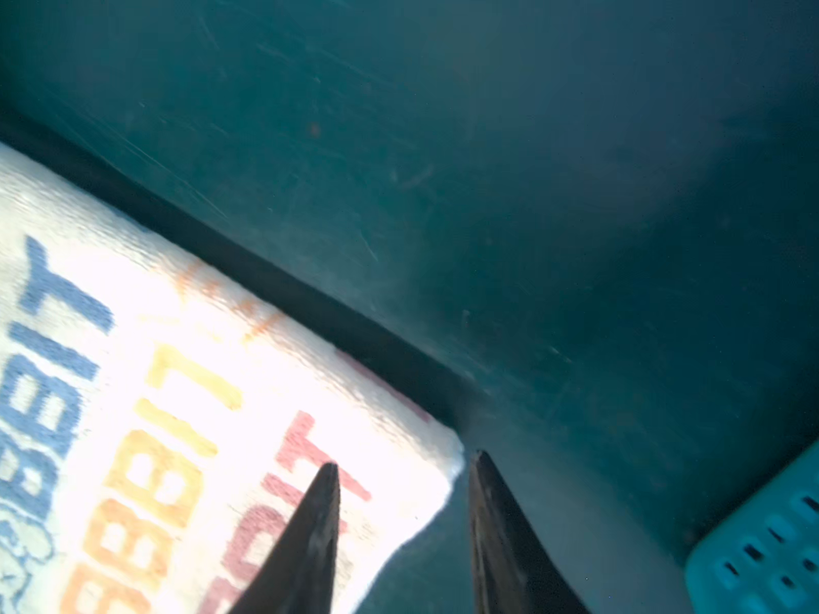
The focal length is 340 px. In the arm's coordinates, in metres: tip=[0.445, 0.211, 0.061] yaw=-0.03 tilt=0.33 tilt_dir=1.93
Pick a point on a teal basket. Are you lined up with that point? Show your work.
Teal basket: at (792, 555)
Going straight down, the gripper lands at: (395, 429)
Gap right in the image ≈ 0.124 m
Gap up in the image ≈ -0.028 m
Image right, in the arm's axes = (cos(yaw), sin(yaw)) = (cos(-0.03), sin(-0.03)) = (1.000, -0.030)
Image up, in the arm's axes = (-sin(yaw), cos(yaw)) = (0.030, 1.000)
Move = gap right × image right + gap up × image up = 0.124 × (1.000, -0.030) + (-0.028) × (0.030, 1.000) = (0.123, -0.032) m
Target = tip + move = (0.445, 0.211) + (0.123, -0.032) = (0.568, 0.179) m
Length of the move = √(0.123² + (-0.032)²) = 0.127 m
Lined up (within 0.02 m)? 0.127 ≥ 0.02, so no
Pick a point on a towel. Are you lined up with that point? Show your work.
Towel: at (123, 412)
Going straight down, the gripper lands at: (395, 429)
Gap right in the image ≈ -0.119 m
Gap up in the image ≈ -0.009 m (measured parallel to the ground, though from here the point appears above the landing spot)
Image right, in the arm's axes = (cos(yaw), sin(yaw)) = (cos(-0.03), sin(-0.03)) = (1.000, -0.030)
Image up, in the arm's axes = (-sin(yaw), cos(yaw)) = (0.030, 1.000)
Move = gap right × image right + gap up × image up = -0.119 × (1.000, -0.030) + (-0.009) × (0.030, 1.000) = (-0.119, -0.005) m
Target = tip + move = (0.445, 0.211) + (-0.119, -0.005) = (0.326, 0.206) m
Length of the move = √((-0.119)² + (-0.005)²) = 0.119 m
Lined up (within 0.02 m)? 0.119 ≥ 0.02, so no
